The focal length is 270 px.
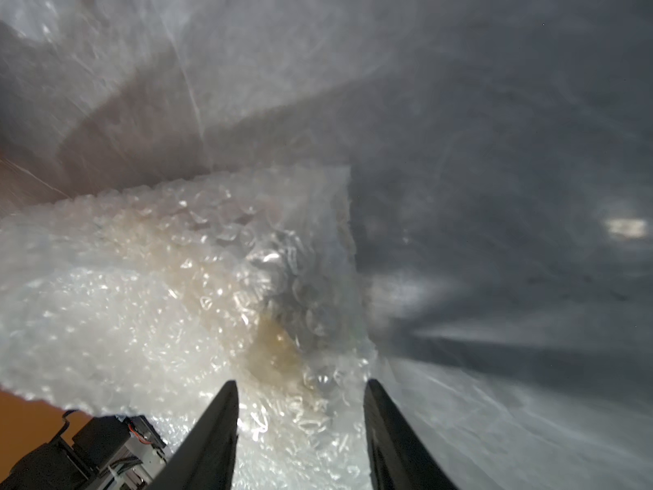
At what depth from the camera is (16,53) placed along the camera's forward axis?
0.12 meters

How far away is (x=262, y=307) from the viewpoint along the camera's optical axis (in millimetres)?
92

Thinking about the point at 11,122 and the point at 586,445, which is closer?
the point at 586,445

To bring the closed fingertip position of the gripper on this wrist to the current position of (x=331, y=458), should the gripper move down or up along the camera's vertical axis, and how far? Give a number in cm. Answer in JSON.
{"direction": "down", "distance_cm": 3.1}

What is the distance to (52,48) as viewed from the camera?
111 mm

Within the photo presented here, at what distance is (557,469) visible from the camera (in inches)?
4.09

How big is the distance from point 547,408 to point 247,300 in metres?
0.10

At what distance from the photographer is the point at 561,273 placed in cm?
7.4

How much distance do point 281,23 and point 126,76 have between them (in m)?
0.07

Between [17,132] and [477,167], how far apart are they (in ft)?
0.85

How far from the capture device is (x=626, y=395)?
8.2cm

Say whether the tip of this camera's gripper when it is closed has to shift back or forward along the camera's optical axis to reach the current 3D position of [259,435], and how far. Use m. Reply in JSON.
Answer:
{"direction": "forward", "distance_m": 0.022}

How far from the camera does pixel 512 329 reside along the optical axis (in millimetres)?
86

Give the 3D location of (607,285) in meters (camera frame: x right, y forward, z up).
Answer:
(0.066, 0.071, -0.009)

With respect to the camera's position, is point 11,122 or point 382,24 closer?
point 382,24

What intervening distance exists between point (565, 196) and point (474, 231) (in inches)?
0.74

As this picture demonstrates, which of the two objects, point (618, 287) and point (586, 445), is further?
point (586, 445)

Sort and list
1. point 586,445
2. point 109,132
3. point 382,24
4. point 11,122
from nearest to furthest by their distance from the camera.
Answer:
1. point 382,24
2. point 586,445
3. point 109,132
4. point 11,122

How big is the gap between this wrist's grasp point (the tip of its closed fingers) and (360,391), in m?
0.02

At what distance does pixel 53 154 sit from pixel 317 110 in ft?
0.60

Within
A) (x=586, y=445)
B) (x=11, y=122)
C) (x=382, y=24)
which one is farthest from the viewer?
(x=11, y=122)

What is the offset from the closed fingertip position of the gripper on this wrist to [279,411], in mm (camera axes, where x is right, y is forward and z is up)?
(-10, 10, -11)

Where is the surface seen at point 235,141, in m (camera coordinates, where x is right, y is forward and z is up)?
(-0.033, 0.094, 0.034)

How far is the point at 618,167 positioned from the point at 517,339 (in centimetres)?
4.9

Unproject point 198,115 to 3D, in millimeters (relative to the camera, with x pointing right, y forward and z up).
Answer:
(-47, 95, 44)

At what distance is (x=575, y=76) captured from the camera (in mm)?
56

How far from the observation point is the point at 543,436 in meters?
0.10
